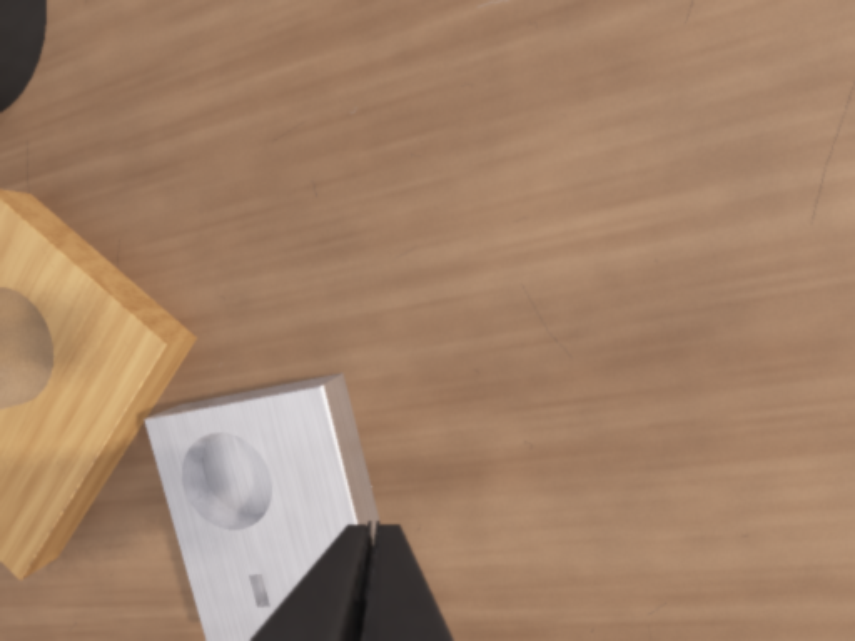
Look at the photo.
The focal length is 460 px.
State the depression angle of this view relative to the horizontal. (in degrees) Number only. 76
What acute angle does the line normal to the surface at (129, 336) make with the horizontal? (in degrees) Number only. 90
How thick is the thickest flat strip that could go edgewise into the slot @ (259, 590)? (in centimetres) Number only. 0.6
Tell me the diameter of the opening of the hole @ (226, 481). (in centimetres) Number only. 3.7
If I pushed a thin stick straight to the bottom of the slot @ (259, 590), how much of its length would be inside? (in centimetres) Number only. 0.4
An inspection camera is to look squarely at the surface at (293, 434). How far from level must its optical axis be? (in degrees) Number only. 90
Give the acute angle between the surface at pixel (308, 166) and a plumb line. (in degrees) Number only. 90
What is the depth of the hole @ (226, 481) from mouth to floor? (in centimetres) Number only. 1.1
